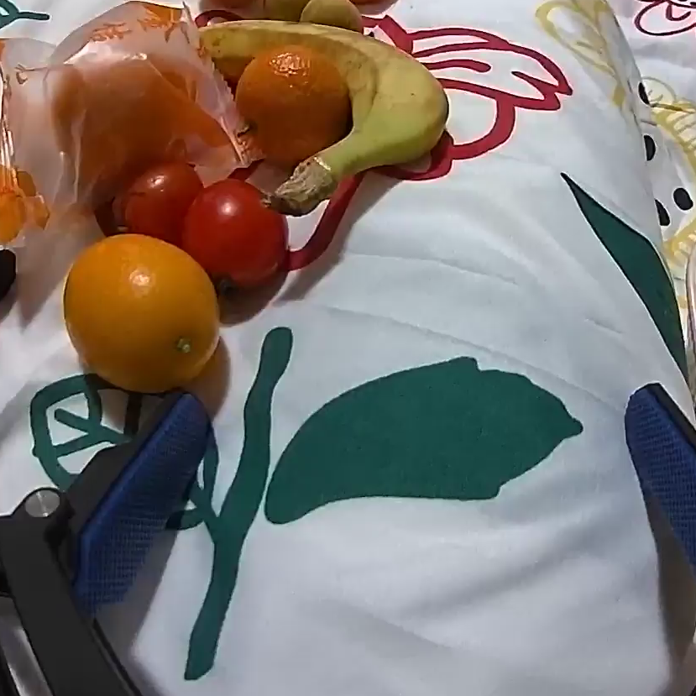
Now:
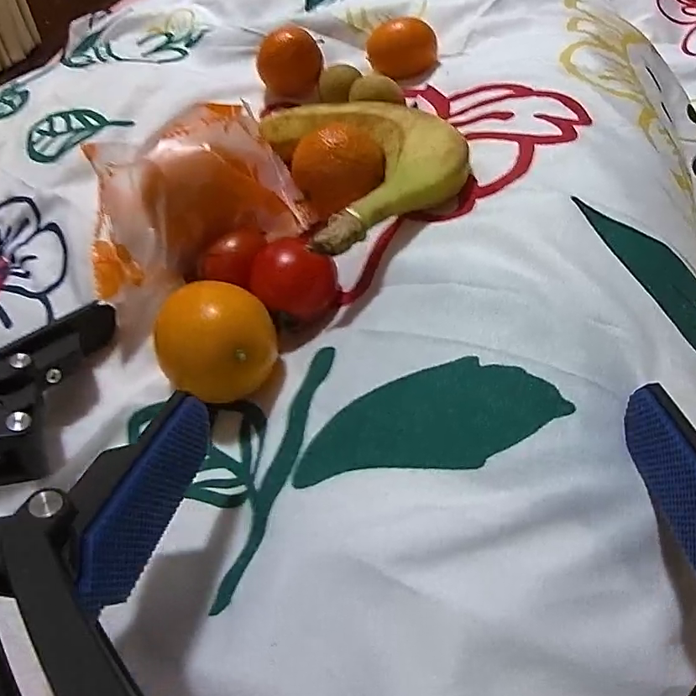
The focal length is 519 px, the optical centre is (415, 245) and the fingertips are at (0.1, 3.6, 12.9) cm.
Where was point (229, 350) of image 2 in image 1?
[169, 339]
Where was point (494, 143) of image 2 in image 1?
[469, 97]
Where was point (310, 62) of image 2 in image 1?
out of view
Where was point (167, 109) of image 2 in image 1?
[90, 4]
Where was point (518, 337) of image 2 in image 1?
[515, 336]
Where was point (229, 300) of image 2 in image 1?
[164, 266]
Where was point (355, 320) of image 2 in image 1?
[312, 291]
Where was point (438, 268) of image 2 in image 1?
[416, 239]
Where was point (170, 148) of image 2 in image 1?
[98, 52]
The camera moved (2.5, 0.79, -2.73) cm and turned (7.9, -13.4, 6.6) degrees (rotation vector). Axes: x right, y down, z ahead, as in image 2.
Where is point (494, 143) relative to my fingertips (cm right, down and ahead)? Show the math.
In image 1: (469, 97)
Lens distortion: small
Without the rotation = (469, 97) rotated by (-7.9, 13.4, -6.6) degrees = (579, 154)
Parallax in x = 579 - 494 = 85 px
Pixels from centre = 579 - 415 = 164 px
Depth = (focal length × move right - pixels from centre × move ahead) / parallax = (519 × 2.5 - 164 × (-2.73)) / 85 = (1297.5 - (-447.72)) / 85 = 1745.22 / 85 = 20.5 cm
Right of the camera = (x - centre x) × depth / focal length = (494 - 415) × 20.5 / 519 = 3.1 cm
Down from the camera = (y - centre y) × depth / focal length = (143 - 245) × 20.5 / 519 = -4.0 cm
From the fingertips = (right, down, depth) - fingertips = (3.1, -4.0, 20.5) - (0.1, 3.6, 12.9) = (3.0, -7.6, 7.6) cm
Between the fingers? no
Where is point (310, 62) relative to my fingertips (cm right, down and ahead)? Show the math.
In image 1: out of view, so can't triangulate
Depth ≈ 26.4 cm
Right of the camera ≈ -5.7 cm
Down from the camera ≈ -9.9 cm
From the fingertips = (right, down, depth) - fingertips = (-5.7, -9.9, 26.4) - (0.1, 3.6, 12.9) = (-5.8, -13.5, 13.5) cm
Between the fingers? no
